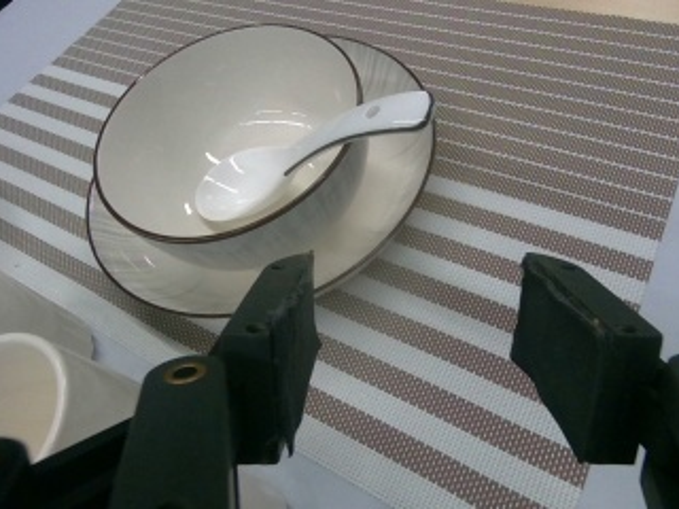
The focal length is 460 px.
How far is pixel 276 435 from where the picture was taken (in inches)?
2.98

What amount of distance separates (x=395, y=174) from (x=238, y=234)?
0.344 feet

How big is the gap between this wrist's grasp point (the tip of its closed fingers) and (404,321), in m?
0.099

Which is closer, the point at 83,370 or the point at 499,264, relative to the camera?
the point at 83,370

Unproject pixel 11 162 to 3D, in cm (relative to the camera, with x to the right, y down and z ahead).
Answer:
(-22.6, -6.4, 33.5)

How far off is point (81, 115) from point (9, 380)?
230mm

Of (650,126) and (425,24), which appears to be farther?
(425,24)

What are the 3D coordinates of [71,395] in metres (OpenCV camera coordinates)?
(-0.085, 0.045, 0.152)

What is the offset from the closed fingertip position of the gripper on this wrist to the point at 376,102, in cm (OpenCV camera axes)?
(-0.4, -6.2, 4.9)

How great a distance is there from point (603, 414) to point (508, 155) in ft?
0.632

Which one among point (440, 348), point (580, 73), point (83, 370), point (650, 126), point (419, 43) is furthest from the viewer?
point (419, 43)

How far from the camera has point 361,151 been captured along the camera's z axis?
185 millimetres

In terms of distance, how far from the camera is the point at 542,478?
0.163 m

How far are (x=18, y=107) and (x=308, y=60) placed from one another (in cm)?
27.9

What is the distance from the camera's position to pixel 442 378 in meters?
0.190

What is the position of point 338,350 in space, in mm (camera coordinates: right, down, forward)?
(0, 43, 207)

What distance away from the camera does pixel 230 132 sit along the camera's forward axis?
245 millimetres

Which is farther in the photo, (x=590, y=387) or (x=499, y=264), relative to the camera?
(x=499, y=264)

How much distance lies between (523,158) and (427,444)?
152 millimetres

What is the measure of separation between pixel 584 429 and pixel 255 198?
0.164 meters

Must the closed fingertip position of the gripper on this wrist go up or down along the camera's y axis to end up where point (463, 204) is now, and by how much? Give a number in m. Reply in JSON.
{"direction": "up", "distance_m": 0.034}

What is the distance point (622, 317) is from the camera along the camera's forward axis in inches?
2.80

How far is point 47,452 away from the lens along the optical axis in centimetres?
14.1

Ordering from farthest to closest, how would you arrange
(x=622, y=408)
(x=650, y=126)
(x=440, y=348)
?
(x=650, y=126), (x=440, y=348), (x=622, y=408)

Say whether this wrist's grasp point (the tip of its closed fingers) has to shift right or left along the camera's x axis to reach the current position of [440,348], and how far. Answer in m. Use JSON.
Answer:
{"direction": "right", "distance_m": 0.026}

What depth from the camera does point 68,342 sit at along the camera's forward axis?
0.220 meters

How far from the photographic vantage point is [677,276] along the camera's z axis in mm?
187
